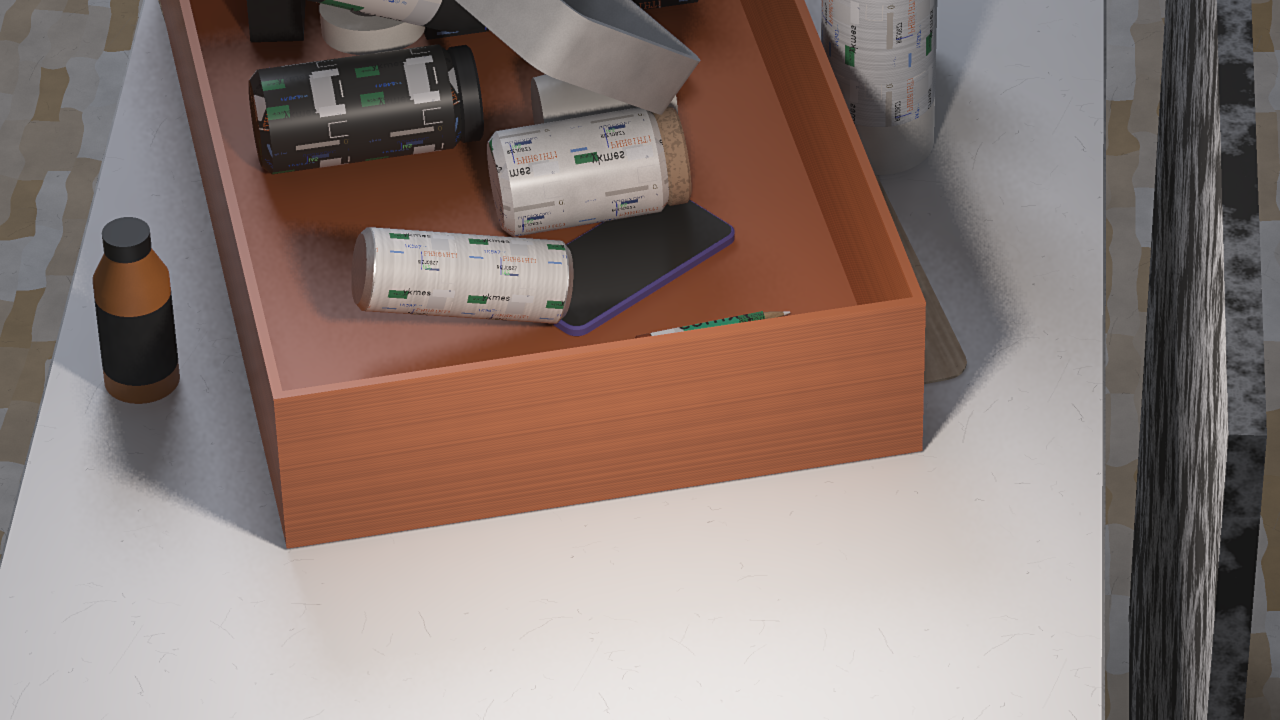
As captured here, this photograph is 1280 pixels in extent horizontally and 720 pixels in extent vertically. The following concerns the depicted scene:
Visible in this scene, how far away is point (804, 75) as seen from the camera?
3243 mm

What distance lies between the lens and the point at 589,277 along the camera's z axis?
3.194m

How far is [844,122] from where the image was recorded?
10.287 ft

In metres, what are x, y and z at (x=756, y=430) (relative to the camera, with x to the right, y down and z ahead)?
(0.072, 0.043, 3.035)

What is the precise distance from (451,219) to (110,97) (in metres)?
1.480

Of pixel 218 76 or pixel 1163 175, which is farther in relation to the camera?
pixel 1163 175

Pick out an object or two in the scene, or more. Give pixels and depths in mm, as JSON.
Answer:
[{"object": "phone", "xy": [637, 260], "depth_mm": 3206}]

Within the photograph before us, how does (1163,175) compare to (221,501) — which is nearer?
(221,501)

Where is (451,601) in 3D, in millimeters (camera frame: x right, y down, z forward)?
(-114, 146, 2980)

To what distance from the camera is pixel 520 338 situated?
3161 millimetres

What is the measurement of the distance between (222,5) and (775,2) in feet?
1.333

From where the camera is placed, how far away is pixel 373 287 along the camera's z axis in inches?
121.82

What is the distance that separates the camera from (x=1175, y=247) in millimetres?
3358

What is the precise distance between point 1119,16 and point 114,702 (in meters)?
2.054

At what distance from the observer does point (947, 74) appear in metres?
3.375

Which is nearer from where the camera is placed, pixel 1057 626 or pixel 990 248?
pixel 1057 626

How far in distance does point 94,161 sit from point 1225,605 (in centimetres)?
214.5

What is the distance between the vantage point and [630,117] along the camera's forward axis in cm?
320.9
